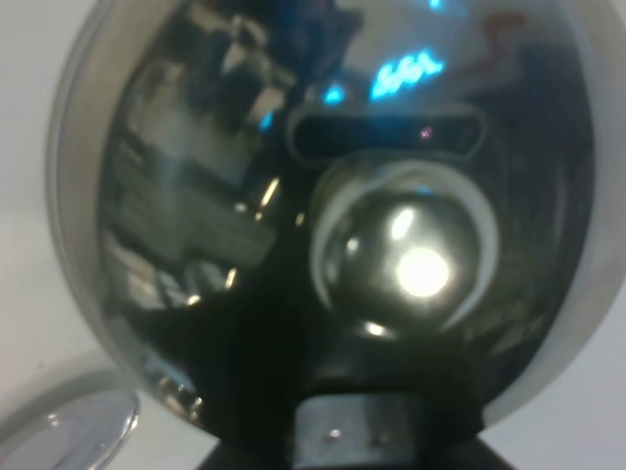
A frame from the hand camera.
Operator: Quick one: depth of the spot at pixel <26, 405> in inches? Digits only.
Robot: 9
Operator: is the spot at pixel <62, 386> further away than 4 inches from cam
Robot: yes
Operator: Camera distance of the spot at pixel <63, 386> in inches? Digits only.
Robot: 10
